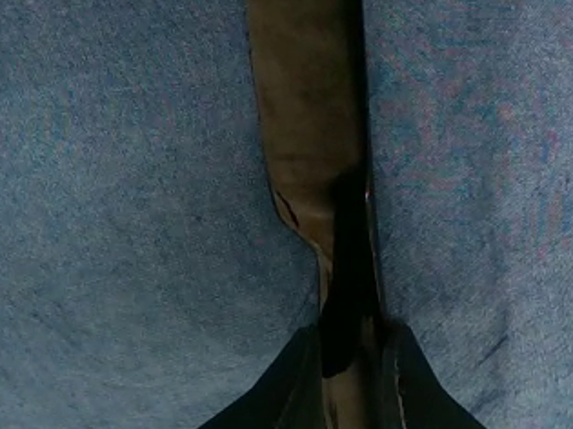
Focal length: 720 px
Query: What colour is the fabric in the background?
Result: Blue
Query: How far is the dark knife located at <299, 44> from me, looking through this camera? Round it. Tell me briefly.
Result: From the lens, the dark knife located at <299, 44> is about 12 centimeters away.
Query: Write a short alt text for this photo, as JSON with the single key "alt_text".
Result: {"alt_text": "A knife-like metal utensil lying on blue fabric, with dark gripper fingers at the bottom edge"}
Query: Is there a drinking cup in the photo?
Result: No, there isn't.
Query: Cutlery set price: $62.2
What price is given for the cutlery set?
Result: $62.2
